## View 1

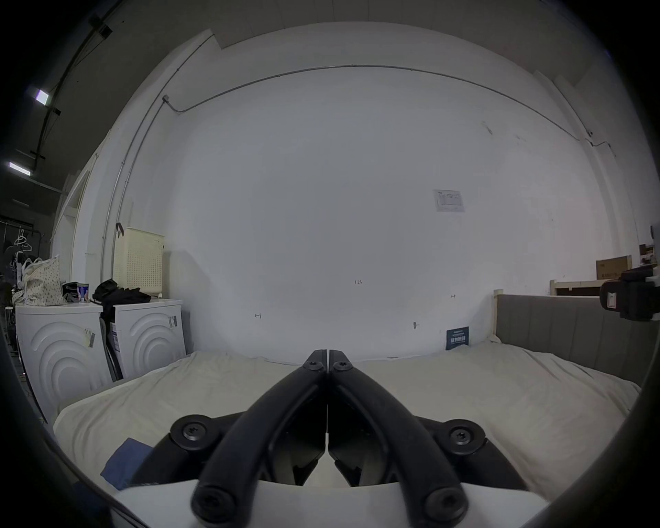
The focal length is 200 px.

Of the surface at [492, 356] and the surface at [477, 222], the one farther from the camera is the surface at [477, 222].
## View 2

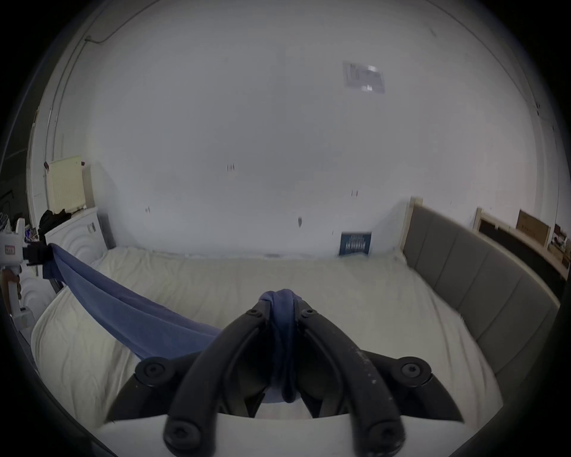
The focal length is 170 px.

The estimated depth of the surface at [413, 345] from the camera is 31 cm.
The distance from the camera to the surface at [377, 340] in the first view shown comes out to 110 cm.
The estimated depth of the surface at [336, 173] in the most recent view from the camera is 76 cm.
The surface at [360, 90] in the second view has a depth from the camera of 60 cm.
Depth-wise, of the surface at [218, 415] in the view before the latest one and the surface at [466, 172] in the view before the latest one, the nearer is the surface at [218, 415] in the view before the latest one.
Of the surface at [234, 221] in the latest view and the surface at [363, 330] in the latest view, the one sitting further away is the surface at [234, 221] in the latest view.
